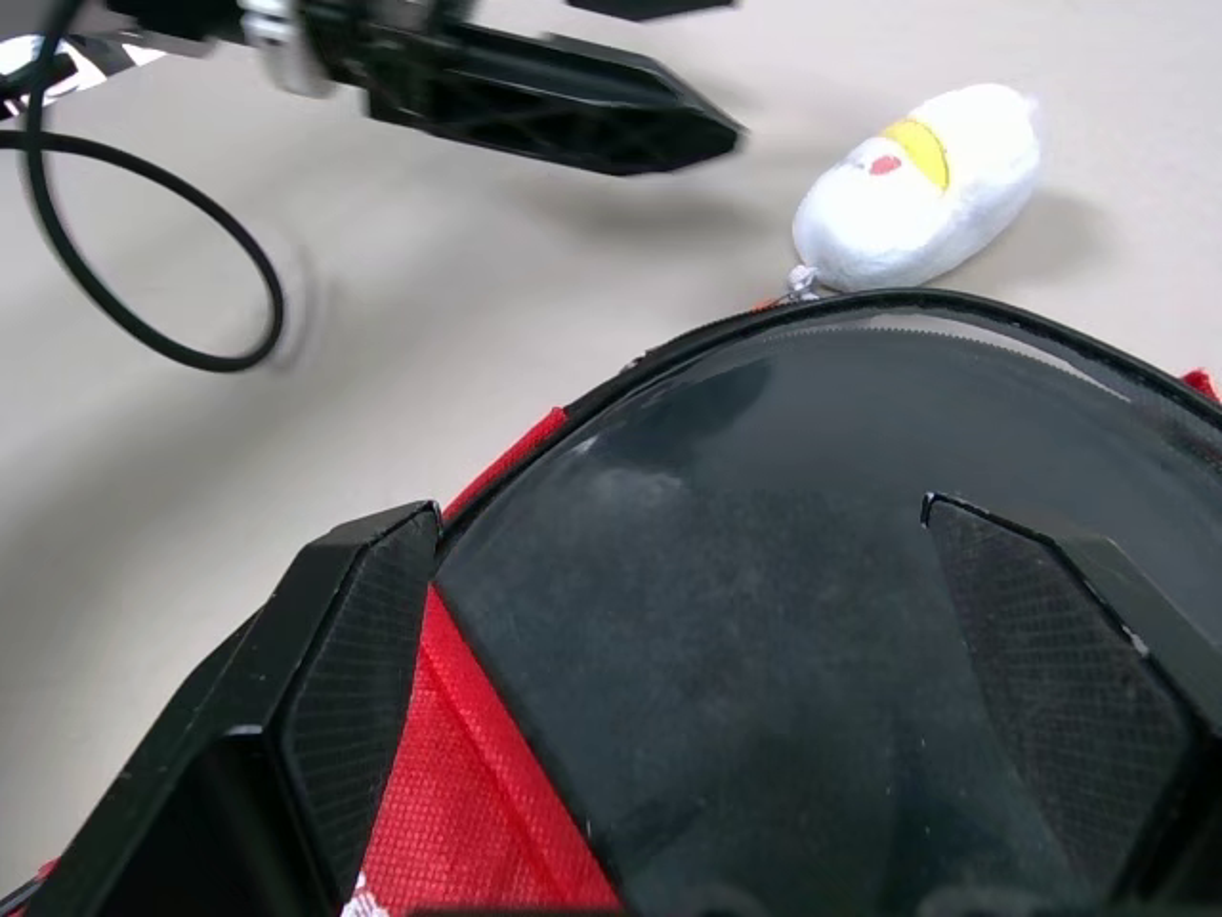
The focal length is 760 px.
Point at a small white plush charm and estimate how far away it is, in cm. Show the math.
Location: (927, 191)
Endpoints: (874, 138), (957, 264)
Size in the image = sqrt((957 - 874)^2 + (264 - 138)^2) = 151 px
Actual size: about 4.5 cm
Depth = focal length * actual size / size in the image = 760 * 4.5 / 151 = 22.6 cm
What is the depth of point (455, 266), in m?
0.28
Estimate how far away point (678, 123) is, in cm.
20.4
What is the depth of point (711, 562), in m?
0.16
